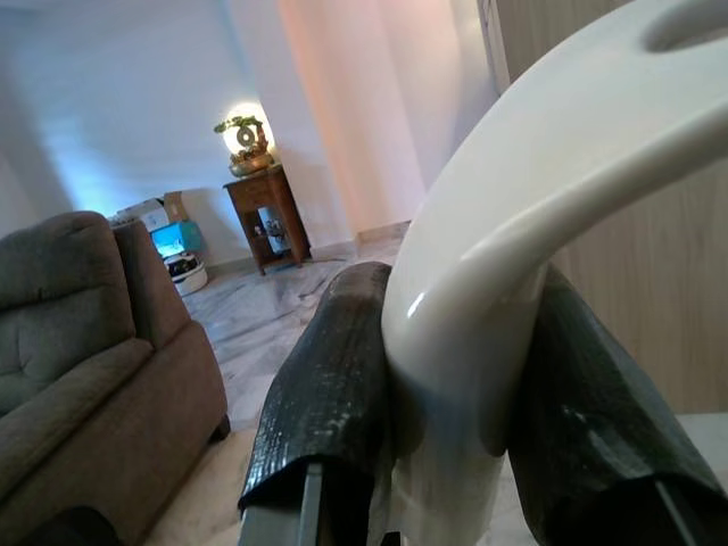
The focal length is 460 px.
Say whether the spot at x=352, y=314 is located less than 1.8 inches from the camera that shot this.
No.
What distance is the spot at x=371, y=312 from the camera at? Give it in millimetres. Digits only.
69
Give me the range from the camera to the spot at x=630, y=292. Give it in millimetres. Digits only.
1018
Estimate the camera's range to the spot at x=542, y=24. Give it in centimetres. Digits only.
90.0
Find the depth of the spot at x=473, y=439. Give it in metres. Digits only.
0.069
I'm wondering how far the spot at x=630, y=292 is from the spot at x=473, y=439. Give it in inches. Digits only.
43.7
